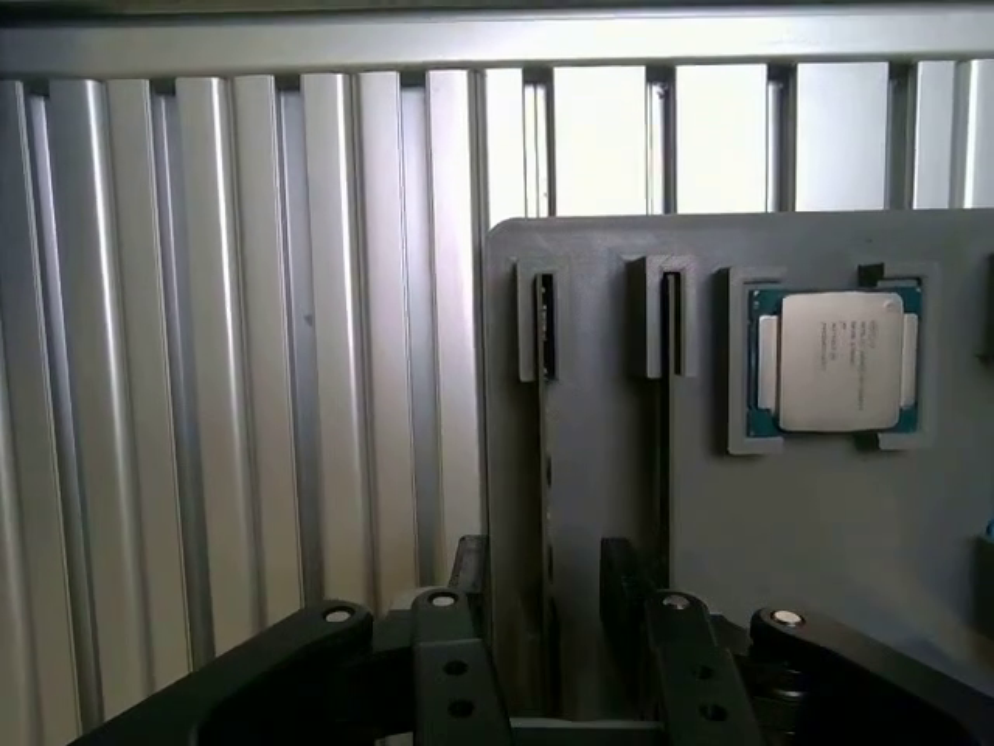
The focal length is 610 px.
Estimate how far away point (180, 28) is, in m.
0.19
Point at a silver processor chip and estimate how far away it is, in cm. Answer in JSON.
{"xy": [841, 350], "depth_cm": 18.2}
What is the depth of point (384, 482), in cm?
20.6
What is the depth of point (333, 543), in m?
0.21
